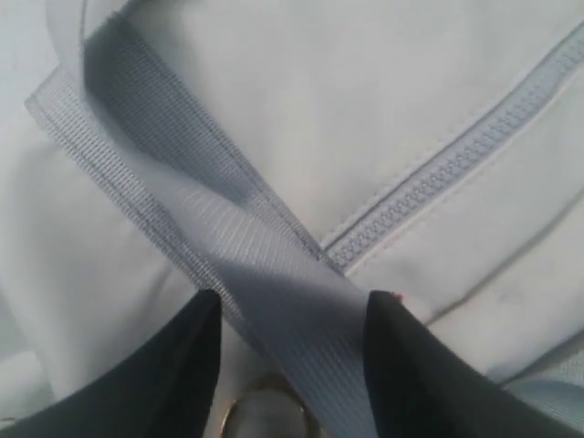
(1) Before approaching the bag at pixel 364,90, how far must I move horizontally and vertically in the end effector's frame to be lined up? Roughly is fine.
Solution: Shift 2 centimetres right and 5 centimetres up.
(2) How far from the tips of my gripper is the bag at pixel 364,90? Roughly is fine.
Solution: Close to 8 centimetres.
